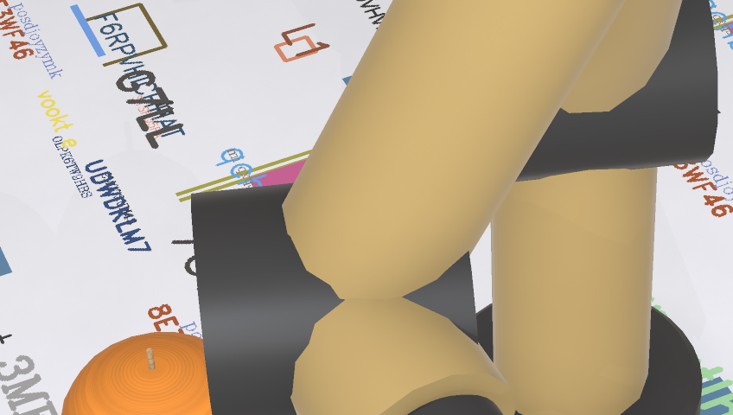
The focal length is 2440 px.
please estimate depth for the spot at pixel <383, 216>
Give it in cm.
The spot at pixel <383, 216> sits about 77.5cm away.
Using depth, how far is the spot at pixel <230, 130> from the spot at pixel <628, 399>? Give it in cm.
Roughly 28.4cm.
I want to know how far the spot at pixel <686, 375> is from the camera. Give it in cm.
100.4cm or so.
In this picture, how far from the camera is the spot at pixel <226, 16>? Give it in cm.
Around 125.0cm.
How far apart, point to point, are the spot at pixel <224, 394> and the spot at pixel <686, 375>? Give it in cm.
Around 26.9cm.
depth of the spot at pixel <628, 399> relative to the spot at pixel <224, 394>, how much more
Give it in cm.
Roughly 18.7cm farther from the camera.
